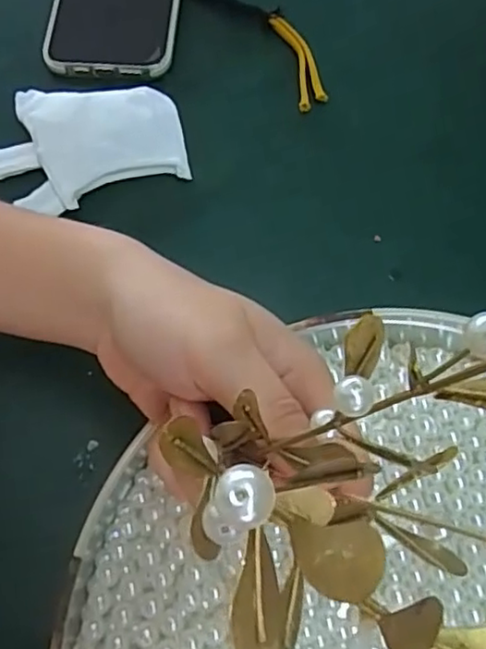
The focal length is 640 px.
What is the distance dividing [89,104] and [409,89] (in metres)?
0.200

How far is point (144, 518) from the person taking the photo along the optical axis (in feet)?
0.957

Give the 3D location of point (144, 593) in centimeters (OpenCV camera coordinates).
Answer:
(-4.1, 11.0, 28.1)

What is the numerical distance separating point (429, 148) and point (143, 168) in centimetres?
17.3

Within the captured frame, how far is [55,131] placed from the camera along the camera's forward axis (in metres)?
0.356

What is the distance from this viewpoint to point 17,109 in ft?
1.217

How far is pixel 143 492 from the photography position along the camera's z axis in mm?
295

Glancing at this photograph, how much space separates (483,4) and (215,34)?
18.8 cm

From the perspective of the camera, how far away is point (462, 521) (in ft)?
0.975

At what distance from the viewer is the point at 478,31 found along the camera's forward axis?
16.49 inches

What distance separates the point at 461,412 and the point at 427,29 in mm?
263

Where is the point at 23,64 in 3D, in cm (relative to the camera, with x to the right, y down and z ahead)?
(-13.9, -16.6, 39.1)

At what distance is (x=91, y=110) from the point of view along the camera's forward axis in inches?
14.15

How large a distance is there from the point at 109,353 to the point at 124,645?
120 mm

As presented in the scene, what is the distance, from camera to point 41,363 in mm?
327

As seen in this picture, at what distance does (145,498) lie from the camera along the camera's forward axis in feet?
0.963

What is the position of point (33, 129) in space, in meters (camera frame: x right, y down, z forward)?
(-0.121, -0.114, 0.362)
